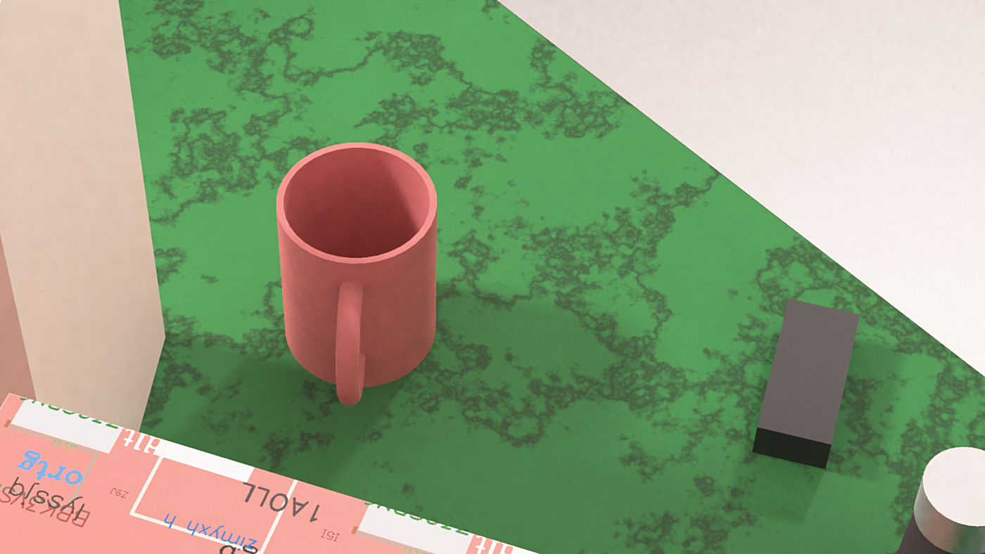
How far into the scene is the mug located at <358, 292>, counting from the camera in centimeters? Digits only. 95.9
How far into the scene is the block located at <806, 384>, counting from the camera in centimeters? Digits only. 100.5
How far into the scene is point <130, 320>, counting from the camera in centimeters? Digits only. 95.9
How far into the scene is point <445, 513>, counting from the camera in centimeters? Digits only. 98.0
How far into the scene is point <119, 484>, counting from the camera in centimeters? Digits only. 62.6
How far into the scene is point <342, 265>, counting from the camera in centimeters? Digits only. 95.5
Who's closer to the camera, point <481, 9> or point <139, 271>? point <139, 271>
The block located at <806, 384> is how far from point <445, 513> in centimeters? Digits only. 17.1
